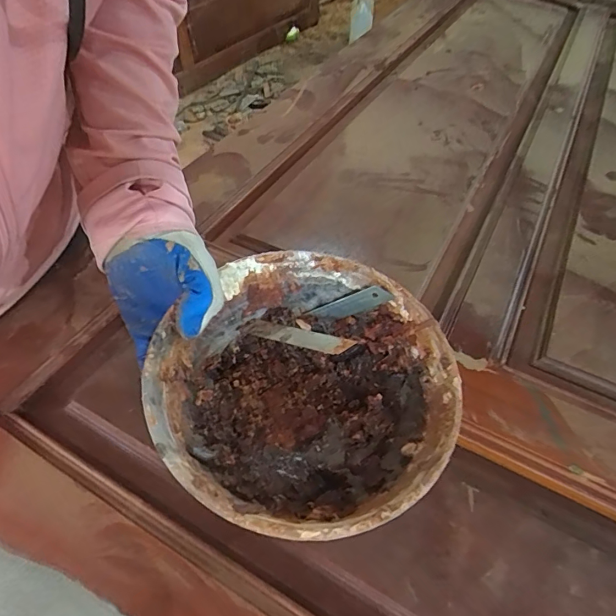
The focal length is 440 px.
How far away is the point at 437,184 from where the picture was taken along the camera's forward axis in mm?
587

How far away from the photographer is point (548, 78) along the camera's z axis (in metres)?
0.854

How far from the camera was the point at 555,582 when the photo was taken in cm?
28.8

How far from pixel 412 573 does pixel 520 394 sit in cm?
17.3

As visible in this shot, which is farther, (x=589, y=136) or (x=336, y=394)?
(x=589, y=136)

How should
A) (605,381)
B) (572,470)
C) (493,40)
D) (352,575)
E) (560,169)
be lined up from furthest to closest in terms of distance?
1. (493,40)
2. (560,169)
3. (605,381)
4. (572,470)
5. (352,575)

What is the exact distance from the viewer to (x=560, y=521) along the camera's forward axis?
31.8 centimetres

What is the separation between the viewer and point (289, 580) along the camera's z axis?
0.300 metres

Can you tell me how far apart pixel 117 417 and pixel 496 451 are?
305mm

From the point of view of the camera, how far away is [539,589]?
28.5 centimetres

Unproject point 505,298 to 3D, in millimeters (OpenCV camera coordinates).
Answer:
(201, -9, 447)

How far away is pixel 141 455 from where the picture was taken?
34.5cm

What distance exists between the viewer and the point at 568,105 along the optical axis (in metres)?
0.728

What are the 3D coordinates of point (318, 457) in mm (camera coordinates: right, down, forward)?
(8, 108, 317)

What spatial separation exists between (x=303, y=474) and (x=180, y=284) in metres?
0.162

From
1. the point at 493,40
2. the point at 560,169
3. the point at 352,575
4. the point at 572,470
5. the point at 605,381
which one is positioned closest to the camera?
the point at 352,575

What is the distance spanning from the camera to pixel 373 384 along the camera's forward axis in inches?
13.83

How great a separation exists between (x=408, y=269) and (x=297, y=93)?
432mm

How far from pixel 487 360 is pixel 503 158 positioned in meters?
0.397

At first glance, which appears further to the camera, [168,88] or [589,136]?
[589,136]

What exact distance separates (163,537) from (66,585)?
10.0 cm

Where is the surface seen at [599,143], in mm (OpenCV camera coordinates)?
(460, -259, 693)

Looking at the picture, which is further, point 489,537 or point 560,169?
point 560,169
